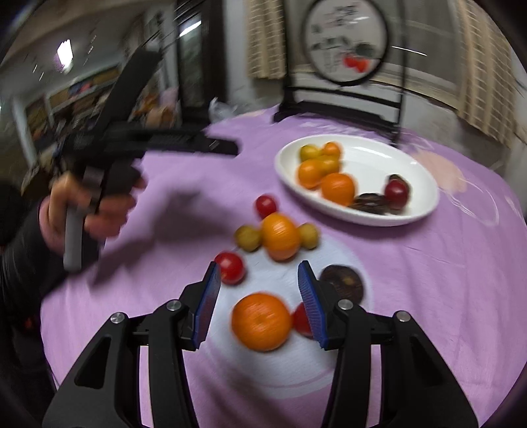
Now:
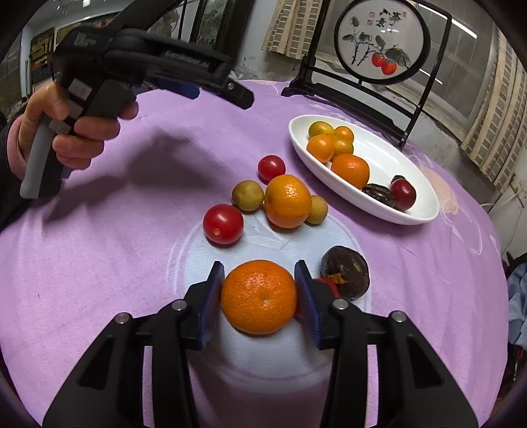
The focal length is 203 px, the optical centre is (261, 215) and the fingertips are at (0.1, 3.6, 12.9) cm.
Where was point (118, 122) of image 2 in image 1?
[133, 197]
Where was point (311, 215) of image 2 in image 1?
[304, 242]
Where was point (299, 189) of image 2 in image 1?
[285, 224]
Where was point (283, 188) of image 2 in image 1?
[271, 227]
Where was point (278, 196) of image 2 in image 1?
[268, 235]
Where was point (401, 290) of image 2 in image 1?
[405, 290]
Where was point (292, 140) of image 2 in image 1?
[279, 175]
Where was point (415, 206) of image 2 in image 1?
[413, 201]
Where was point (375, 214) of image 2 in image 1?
[370, 224]
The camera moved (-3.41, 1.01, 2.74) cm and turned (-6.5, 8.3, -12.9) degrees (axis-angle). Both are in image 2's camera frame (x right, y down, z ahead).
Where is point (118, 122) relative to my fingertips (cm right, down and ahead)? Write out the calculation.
Same point in image 1: (133, 197)
Lens distortion: too large to triangulate
Estimated depth ≈ 11.9 cm
Right of the camera ≈ -11.3 cm
Down from the camera ≈ -7.3 cm
Offset = (right, down, depth) - fingertips = (-11.3, -7.3, 11.9) - (0.1, 3.6, 12.9) = (-11.4, -10.9, -1.0) cm
If I closed now, would that point be between the fingertips? no
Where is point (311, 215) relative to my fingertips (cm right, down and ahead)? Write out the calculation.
Same point in image 1: (304, 242)
Lens distortion: small
Corrected for the turn = (304, 242) rotated by (6.5, -8.3, 12.9) degrees = (270, 224)
Parallax in x = 270 - 311 = -41 px
Pixels from centre = 270 - 261 = 9 px
Depth = (focal length · move right - pixels from centre · move ahead) / parallax = (203 · (-3.41) - 9 · 2.74) / (-41) = (-692.23 - 24.66) / (-41) = -716.89 / (-41) = 17.5 cm
Right of the camera = (x - centre x) · depth / focal length = (311 - 261) · 17.5 / 203 = 4.3 cm
Down from the camera = (y - centre y) · depth / focal length = (215 - 215) · 17.5 / 203 = 0.0 cm
Offset = (right, down, depth) - fingertips = (4.3, 0.0, 17.5) - (0.1, 3.6, 12.9) = (4.2, -3.6, 4.6) cm
If I closed now, would that point be between the fingertips? no
